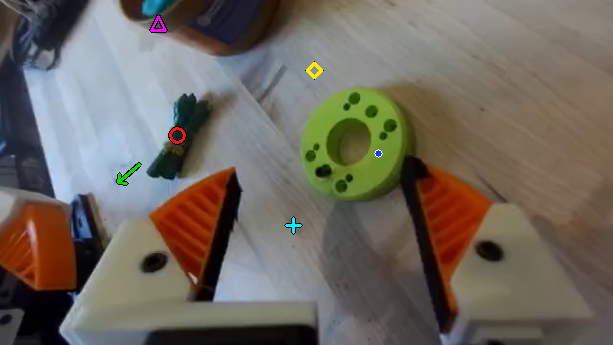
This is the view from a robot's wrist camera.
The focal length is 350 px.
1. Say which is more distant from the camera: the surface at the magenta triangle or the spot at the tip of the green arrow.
The spot at the tip of the green arrow.
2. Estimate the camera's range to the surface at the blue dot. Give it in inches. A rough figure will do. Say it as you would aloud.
Ten inches.
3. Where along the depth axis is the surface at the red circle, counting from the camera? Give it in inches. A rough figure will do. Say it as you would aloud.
Fifteen inches.
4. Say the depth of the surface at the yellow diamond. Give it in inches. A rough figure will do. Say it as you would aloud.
Fourteen inches.
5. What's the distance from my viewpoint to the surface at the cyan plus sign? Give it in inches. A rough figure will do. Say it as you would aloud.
Twelve inches.
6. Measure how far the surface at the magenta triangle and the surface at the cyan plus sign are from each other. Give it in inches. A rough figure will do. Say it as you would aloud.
Eight inches.
